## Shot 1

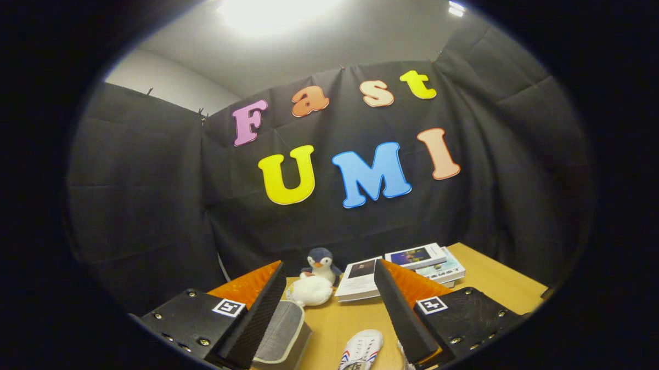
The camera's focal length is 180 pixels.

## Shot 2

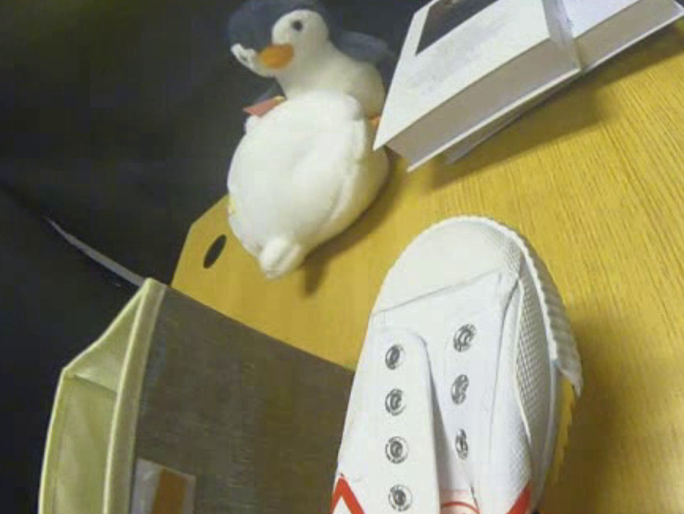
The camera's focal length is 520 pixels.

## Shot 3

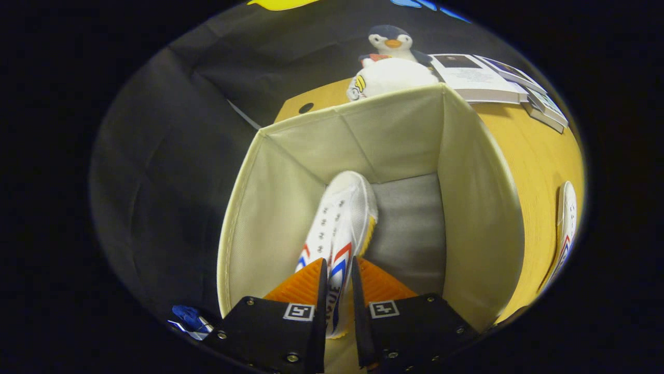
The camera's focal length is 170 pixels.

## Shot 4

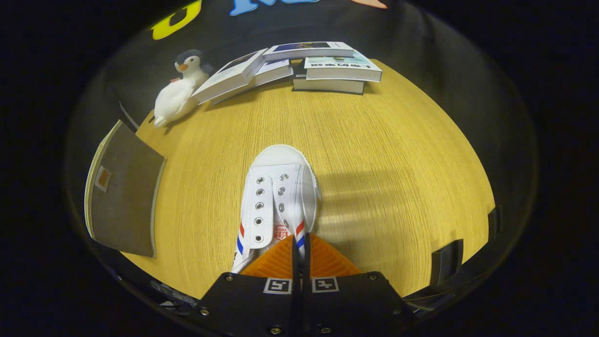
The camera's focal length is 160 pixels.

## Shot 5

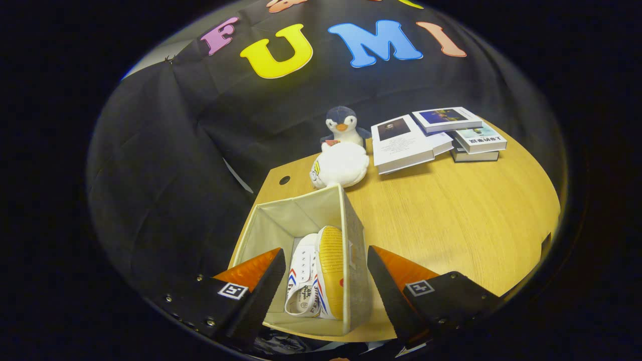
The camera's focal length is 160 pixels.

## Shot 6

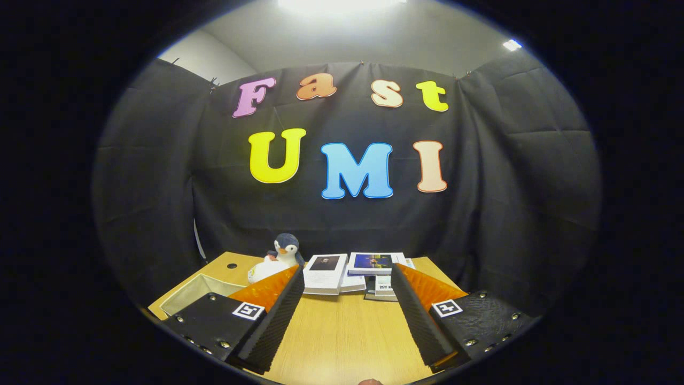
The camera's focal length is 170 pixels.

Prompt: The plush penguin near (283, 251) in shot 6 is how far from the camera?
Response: 25.5 inches.

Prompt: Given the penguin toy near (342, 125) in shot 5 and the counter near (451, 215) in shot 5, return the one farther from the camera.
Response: The penguin toy.

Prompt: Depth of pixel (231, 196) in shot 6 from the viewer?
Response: 34.5 inches.

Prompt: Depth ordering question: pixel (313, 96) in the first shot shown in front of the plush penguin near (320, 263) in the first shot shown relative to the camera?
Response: No.

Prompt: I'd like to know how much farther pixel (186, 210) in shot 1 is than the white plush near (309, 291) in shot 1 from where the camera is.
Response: 12.7 inches.

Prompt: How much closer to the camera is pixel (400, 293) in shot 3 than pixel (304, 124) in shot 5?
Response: 26.5 inches.

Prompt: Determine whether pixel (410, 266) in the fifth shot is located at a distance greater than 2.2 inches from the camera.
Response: Yes.

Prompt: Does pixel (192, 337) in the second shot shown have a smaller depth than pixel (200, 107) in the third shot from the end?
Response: Yes.

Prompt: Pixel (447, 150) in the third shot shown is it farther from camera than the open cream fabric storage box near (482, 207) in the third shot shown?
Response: Yes.

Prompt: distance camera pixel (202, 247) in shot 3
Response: 19.9 inches.

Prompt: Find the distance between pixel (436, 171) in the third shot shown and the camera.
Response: 8.4 inches.

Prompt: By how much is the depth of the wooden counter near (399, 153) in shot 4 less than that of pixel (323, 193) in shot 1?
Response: 27.7 inches.

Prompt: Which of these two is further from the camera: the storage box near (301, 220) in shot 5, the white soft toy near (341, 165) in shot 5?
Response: The white soft toy.

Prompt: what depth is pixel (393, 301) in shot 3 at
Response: 2.6 inches.

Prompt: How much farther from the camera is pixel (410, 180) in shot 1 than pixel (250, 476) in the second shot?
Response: 23.8 inches.

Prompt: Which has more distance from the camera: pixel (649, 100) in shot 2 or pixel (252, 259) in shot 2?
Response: Pixel (252, 259) in shot 2.

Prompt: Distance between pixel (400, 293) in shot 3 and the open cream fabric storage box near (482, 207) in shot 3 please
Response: 3.3 inches.

